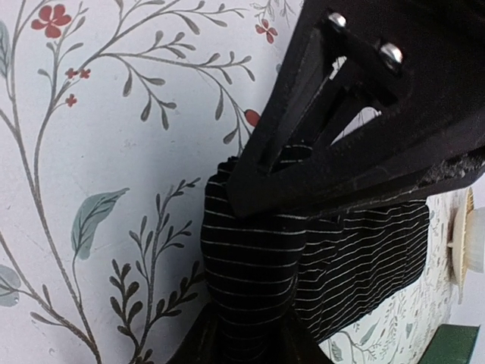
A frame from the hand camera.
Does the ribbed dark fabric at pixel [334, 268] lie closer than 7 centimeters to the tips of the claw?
Yes.
